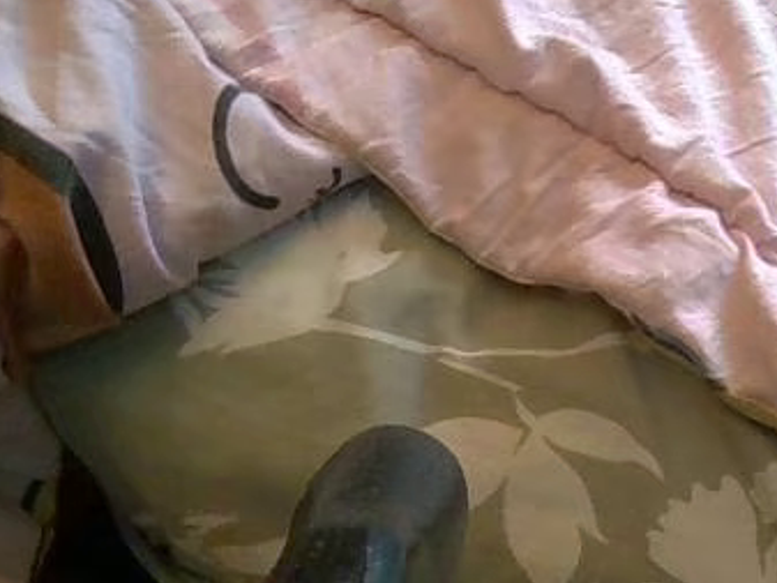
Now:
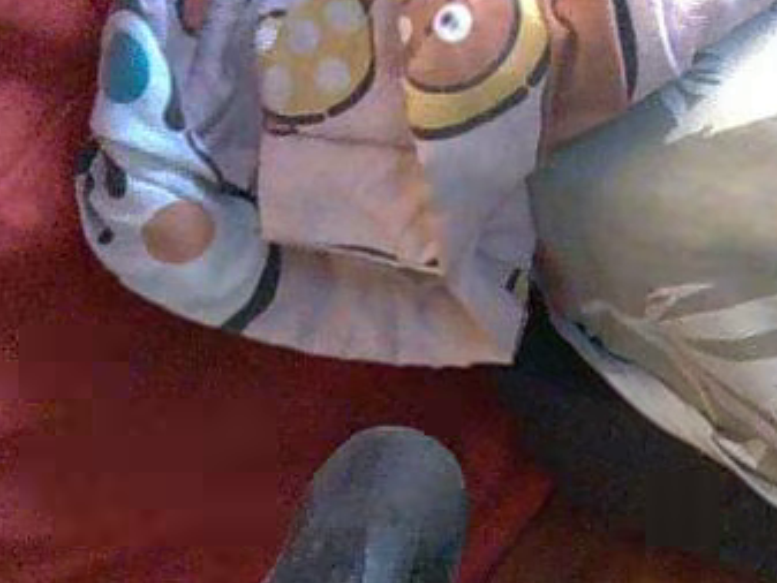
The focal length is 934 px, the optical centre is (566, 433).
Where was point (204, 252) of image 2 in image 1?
out of view
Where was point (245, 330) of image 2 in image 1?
out of view
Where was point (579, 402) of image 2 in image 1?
out of view
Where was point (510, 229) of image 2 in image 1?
[16, 439]
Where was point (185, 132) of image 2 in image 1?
out of view
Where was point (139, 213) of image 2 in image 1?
out of view
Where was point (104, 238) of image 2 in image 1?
out of view
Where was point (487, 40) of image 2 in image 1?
out of view
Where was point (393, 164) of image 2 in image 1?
out of view
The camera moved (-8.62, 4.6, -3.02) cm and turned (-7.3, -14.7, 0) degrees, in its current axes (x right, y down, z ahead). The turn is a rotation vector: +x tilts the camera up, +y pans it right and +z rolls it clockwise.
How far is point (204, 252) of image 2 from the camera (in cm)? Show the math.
Same point in image 1: out of view, so can't triangulate
Depth by eye: about 40.6 cm
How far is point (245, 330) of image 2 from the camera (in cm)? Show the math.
Same point in image 1: out of view, so can't triangulate
Depth by eye: about 43.5 cm
